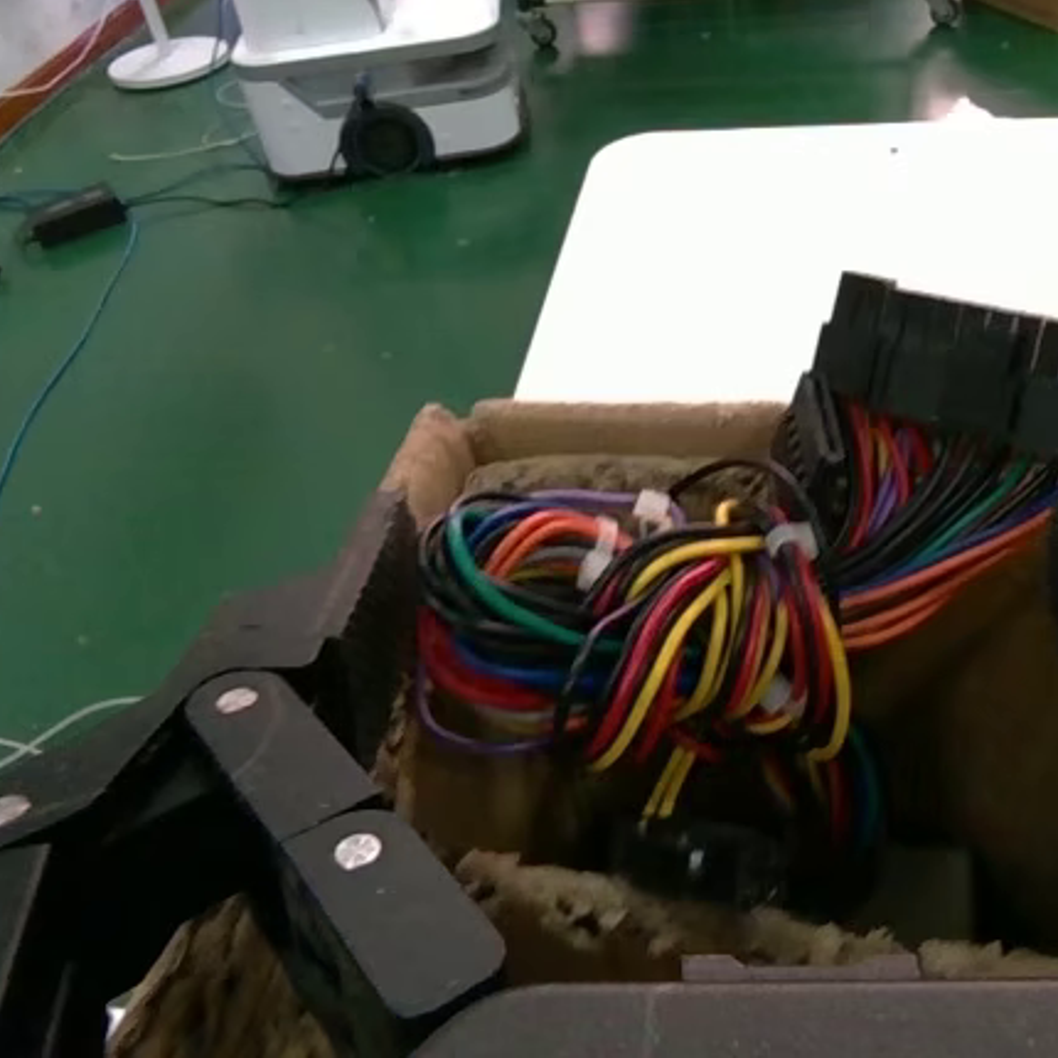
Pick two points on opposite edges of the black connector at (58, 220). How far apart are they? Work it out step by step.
Real span: about 21.7 cm
Edge pixels: (25, 232), (121, 200)
Apparent span = sqrt((121 - 25)^2 + (232 - 200)^2) = 101 px
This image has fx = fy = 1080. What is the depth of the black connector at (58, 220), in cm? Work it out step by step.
Distance = focal length * real span / apparent span = 1080 * 21.7 / 101 = 232.0 cm
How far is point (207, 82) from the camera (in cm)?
301.9
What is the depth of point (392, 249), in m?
2.26
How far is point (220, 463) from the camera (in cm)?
181.0
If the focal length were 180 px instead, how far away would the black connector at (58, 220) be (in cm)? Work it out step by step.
Distance = focal length * real span / apparent span = 180 * 21.7 / 101 = 38.7 cm
